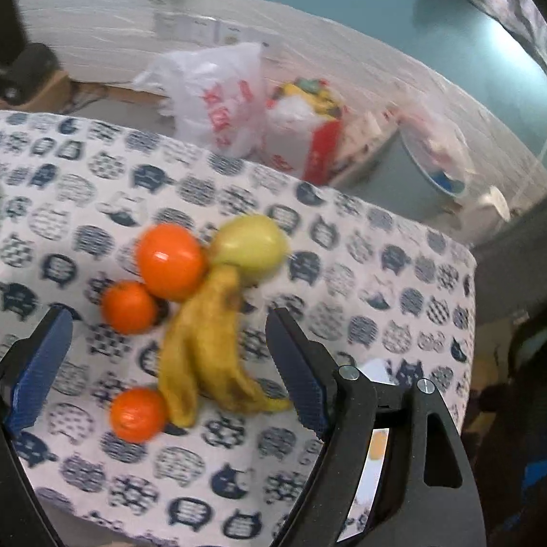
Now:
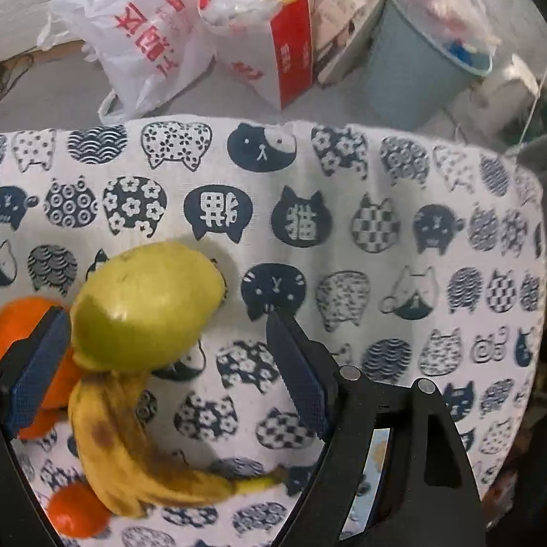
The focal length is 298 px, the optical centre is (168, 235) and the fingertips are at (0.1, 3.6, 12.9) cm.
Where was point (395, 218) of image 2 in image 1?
[371, 248]
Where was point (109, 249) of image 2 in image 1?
[217, 223]
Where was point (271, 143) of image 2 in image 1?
[316, 193]
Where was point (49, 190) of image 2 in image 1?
[183, 178]
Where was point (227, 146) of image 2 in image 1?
[294, 189]
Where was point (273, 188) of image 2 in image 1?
[313, 215]
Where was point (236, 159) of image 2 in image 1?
[297, 196]
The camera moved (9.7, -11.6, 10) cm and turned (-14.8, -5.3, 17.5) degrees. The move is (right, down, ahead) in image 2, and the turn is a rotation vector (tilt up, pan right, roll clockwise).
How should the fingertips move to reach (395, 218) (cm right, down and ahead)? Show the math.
In image 1: (371, 248)
Lens distortion: too large to triangulate
Estimated depth ~ 14.1 cm
Right of the camera ~ 13.7 cm
Down from the camera ~ -1.0 cm
From the fingertips = (right, down, depth) - fingertips = (13.7, -1.0, 14.1) - (0.1, 3.6, 12.9) = (13.6, -4.6, 1.2) cm
Between the fingers? no
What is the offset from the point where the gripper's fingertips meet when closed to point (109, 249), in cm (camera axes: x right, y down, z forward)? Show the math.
In image 1: (217, 223)
Lens distortion: small
Without the rotation = (217, 223) rotated by (14.8, 5.3, -17.5) degrees = (230, 123)
Shift in y = 123 - 249 = -126 px
Pixels from centre = 123 - 235 = -112 px
Depth = (focal length * move down - pixels from centre * move ahead) / shift = (298 * (-11.6) - (-112) * 10) / (-126) = (-3456.8 - (-1120)) / (-126) = -2336.8 / (-126) = 18.5 cm
Right of the camera = (x - centre x) * depth / focal length = (109 - 168) * 18.5 / 298 = -3.7 cm
Down from the camera = (y - centre y) * depth / focal length = (249 - 235) * 18.5 / 298 = 0.9 cm
From the fingertips = (right, down, depth) - fingertips = (-3.7, 0.9, 18.5) - (0.1, 3.6, 12.9) = (-3.8, -2.7, 5.6) cm
Between the fingers? no
